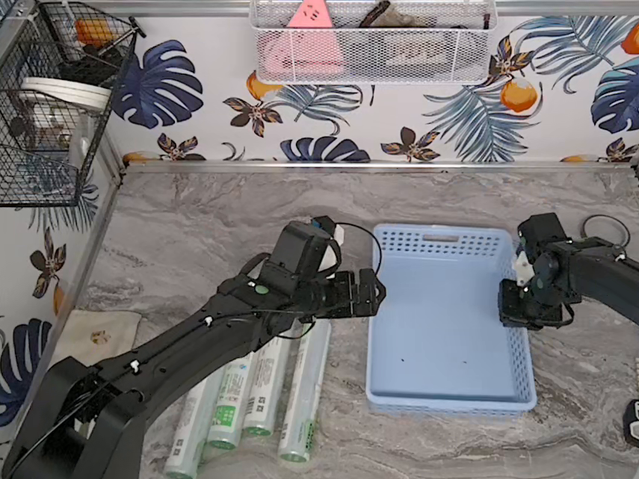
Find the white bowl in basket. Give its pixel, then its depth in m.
(83, 93), 0.814 m
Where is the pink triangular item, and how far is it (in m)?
(313, 10), 0.900 m
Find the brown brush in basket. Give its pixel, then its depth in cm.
(382, 15), 92.3 cm
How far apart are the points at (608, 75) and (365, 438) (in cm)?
81.7
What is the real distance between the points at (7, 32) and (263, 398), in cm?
69.6
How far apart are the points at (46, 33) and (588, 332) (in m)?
1.066
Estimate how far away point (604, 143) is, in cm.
123.5
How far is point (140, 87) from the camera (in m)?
1.116
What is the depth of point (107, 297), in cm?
103.3
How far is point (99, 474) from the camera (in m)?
0.434
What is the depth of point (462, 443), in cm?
86.6
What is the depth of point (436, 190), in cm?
120.1
